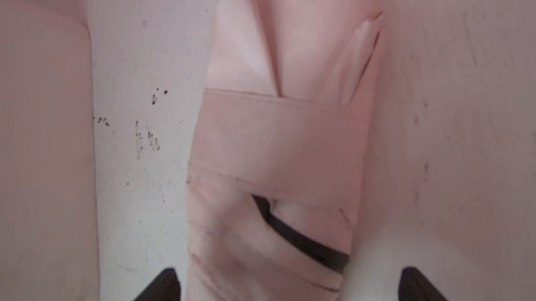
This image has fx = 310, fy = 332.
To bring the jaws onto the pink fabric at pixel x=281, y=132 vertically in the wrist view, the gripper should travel 0.037 m up.
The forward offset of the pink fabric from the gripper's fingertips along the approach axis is 0.025 m.
